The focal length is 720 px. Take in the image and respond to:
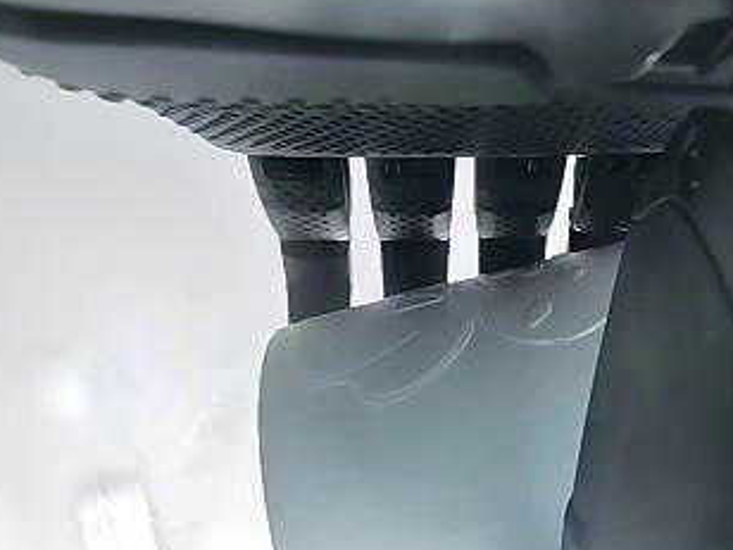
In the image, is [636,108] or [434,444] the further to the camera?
[434,444]

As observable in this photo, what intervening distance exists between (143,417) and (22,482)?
0.119 m

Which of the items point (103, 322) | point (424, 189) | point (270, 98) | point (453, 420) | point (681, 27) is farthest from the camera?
point (103, 322)

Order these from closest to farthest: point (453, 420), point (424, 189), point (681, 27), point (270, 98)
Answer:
point (681, 27), point (270, 98), point (453, 420), point (424, 189)

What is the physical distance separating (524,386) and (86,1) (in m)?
0.066

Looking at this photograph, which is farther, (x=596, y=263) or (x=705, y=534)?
(x=596, y=263)

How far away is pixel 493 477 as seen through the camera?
0.095m

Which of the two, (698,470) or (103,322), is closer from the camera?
(698,470)

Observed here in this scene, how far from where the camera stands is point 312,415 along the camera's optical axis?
4.22 inches

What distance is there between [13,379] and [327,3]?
78.0 centimetres

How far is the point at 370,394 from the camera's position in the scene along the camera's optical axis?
0.339 ft

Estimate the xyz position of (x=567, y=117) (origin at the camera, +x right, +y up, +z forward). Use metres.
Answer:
(0.021, 0.017, 0.074)

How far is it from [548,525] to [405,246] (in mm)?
78

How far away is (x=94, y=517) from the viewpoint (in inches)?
30.49

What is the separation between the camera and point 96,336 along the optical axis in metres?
0.785

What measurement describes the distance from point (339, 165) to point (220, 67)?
7.1 centimetres

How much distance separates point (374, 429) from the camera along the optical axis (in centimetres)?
10.1

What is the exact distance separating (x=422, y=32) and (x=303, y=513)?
0.071 metres

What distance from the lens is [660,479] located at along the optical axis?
2.56 inches

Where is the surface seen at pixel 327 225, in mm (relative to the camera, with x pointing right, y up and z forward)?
(-7, 10, 147)

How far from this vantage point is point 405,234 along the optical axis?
0.513 ft

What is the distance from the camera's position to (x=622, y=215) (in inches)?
5.09

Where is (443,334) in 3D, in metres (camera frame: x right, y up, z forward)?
(0.011, -0.009, 0.103)
